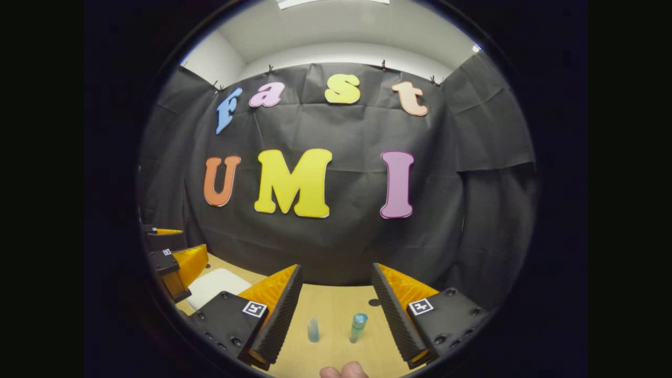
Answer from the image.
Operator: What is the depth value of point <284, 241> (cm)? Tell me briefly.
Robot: Depth: 78.3 cm.
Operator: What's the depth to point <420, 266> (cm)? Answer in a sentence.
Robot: The depth is 75.9 cm.
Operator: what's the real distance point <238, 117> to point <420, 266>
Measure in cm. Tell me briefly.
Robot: Straight line: 143.6 cm.
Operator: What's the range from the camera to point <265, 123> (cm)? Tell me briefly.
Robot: 77.8 cm.
